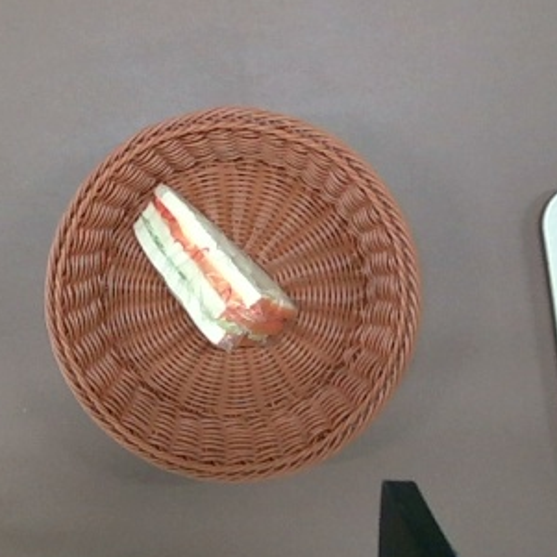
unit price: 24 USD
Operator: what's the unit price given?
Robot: 24 USD
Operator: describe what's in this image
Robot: A wrapped sandwich sits in a round brown wicker basket on a plain grey surface, with a white object partly visible at the right edge and a dark gripper tip at the bottom.
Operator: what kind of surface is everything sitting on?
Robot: plain grey surface
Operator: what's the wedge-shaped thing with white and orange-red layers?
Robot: a wrapped sandwich
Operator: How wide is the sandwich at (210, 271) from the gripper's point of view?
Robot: ~2.2 inches
